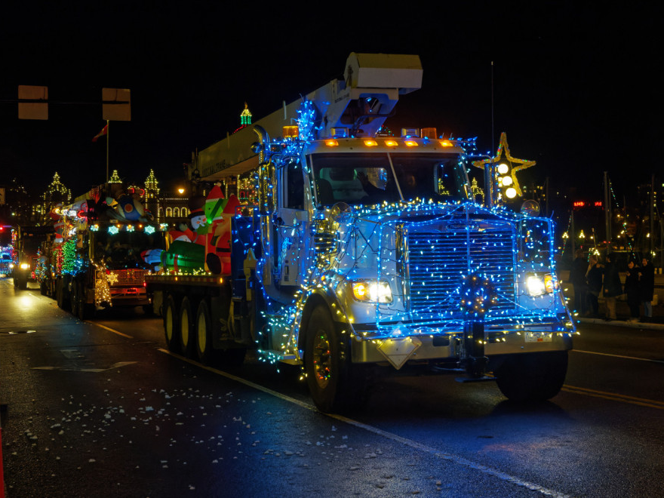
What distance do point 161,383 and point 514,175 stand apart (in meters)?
6.81

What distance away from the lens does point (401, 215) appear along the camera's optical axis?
8548mm

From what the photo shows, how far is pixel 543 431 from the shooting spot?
7707 millimetres

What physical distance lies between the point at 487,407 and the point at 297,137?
12.8 feet

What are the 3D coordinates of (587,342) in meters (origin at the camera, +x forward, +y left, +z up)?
(15.38, -4.68, -1.71)

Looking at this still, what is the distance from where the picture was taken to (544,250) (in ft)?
29.5

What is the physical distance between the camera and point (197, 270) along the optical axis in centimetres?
1392

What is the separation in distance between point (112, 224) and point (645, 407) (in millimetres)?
18008

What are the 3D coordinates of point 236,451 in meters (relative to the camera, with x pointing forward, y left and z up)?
(7.21, 0.82, -1.74)

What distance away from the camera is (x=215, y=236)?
12.9 metres

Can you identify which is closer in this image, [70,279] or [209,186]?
[209,186]

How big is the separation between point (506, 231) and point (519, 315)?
0.88 meters

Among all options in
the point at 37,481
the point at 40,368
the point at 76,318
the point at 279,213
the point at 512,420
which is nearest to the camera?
the point at 37,481

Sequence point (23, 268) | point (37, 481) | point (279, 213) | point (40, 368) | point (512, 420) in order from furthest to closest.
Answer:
1. point (23, 268)
2. point (40, 368)
3. point (279, 213)
4. point (512, 420)
5. point (37, 481)

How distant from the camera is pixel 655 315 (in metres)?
20.8

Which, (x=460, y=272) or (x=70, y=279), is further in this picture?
(x=70, y=279)

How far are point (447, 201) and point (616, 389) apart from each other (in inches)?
118

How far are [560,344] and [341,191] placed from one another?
2.93 meters

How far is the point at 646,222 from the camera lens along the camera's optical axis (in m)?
40.1

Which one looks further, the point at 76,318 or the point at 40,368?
the point at 76,318

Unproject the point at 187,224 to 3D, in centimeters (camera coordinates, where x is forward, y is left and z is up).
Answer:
(1471, 254, 43)

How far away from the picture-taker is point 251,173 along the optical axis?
11154 mm

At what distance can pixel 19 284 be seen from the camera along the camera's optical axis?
4516cm
